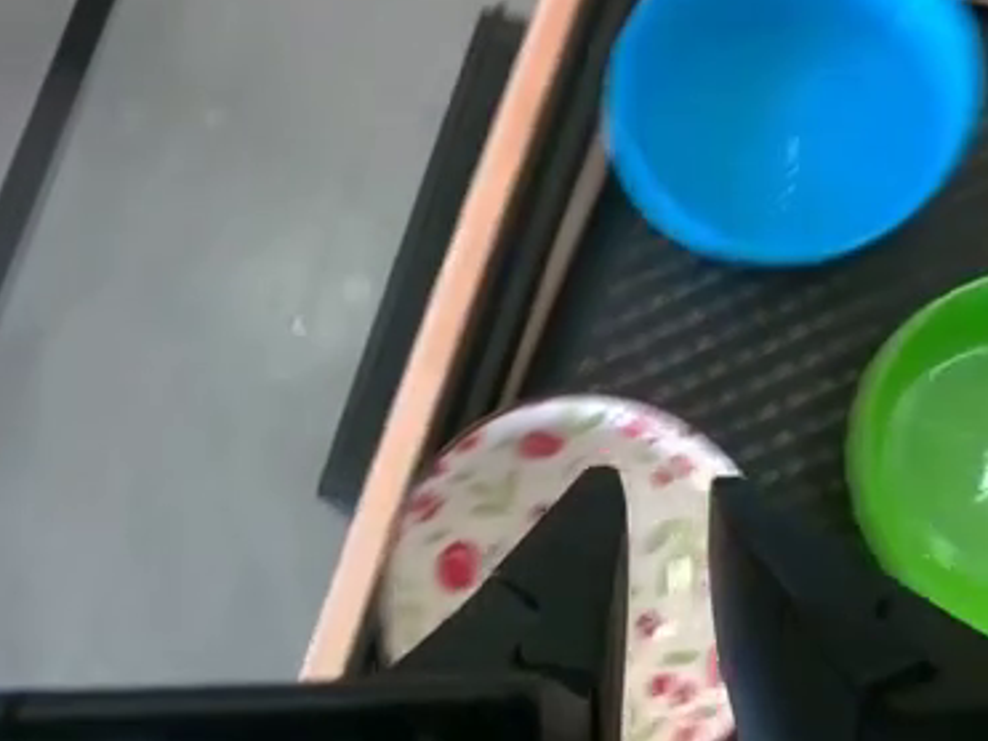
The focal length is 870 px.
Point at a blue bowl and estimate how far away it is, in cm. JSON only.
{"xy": [792, 81], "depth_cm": 33.1}
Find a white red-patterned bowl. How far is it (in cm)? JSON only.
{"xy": [501, 473], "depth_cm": 29.0}
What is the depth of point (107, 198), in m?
1.360
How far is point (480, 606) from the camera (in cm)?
7.1
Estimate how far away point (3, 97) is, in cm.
143.0
